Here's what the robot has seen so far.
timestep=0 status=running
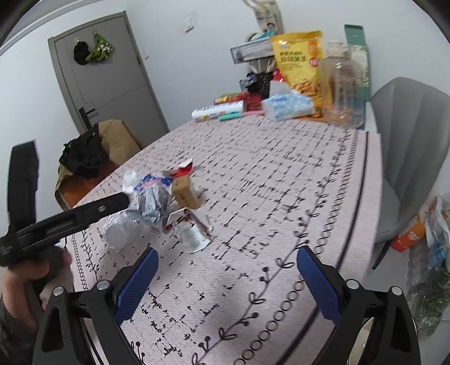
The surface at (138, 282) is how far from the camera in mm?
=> 79 millimetres
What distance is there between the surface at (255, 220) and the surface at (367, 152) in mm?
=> 274 millimetres
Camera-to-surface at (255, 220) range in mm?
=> 226 millimetres
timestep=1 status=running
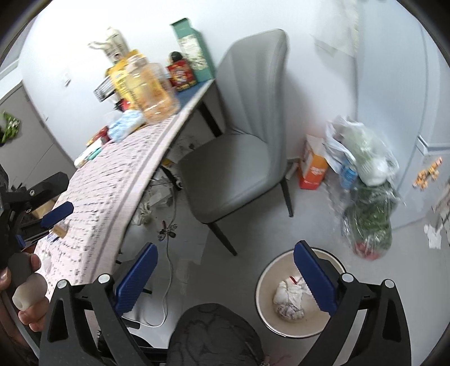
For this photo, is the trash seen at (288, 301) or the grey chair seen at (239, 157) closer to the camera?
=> The trash
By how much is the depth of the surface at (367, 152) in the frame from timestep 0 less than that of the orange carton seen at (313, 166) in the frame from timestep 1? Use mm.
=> 554 millimetres
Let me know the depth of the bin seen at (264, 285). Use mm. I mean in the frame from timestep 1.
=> 418 millimetres
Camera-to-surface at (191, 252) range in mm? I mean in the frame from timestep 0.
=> 210 millimetres
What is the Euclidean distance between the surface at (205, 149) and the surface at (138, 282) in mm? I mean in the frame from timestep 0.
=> 381 millimetres
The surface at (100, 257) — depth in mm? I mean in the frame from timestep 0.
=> 236 millimetres
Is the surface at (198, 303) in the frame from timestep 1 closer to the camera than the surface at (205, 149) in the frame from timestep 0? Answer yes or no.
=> No
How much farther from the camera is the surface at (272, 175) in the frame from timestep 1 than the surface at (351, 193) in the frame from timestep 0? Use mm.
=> 371 millimetres
